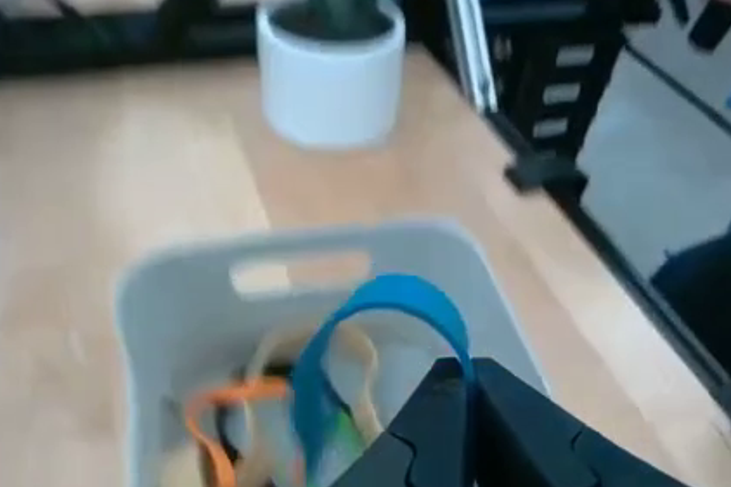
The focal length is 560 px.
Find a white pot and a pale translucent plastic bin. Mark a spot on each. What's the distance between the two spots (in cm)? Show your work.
White pot: pixel (328, 80), depth ≈ 34.8 cm
Pale translucent plastic bin: pixel (193, 326), depth ≈ 23.6 cm
Gap across the image ≈ 14.9 cm
Depth gap = 34.8 - 23.6 = 11.2 cm
Distance = sqrt(gap across the image^2 + depth gap^2) = sqrt(14.9^2 + 11.2^2) = 18.6 cm
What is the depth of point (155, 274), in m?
0.209
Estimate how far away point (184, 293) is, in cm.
22.2
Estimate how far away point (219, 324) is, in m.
0.242
